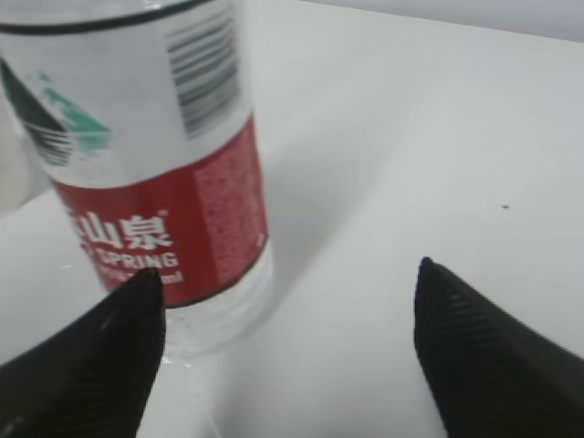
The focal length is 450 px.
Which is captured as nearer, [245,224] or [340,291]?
[245,224]

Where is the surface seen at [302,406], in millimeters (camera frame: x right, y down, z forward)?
(3, 69, 153)

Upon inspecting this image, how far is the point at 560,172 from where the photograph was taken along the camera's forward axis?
0.758ft

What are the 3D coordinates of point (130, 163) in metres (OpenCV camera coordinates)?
(-0.044, -0.010, 0.121)

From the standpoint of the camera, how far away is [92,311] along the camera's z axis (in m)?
0.094

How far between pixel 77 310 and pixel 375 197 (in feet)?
0.483

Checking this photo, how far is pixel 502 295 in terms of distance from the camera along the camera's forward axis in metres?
0.179

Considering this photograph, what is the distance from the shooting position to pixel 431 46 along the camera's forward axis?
35.7cm

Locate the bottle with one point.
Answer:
(156, 182)

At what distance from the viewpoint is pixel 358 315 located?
0.584ft

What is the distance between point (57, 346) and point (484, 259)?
168mm

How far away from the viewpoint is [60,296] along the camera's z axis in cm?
19.8

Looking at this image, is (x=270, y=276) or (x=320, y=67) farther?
(x=320, y=67)

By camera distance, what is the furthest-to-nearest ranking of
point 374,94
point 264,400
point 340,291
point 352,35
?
point 352,35
point 374,94
point 340,291
point 264,400

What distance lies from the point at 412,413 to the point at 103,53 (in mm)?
140

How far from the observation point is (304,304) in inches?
7.26

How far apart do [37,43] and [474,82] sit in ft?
0.914

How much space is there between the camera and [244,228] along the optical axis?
161 millimetres
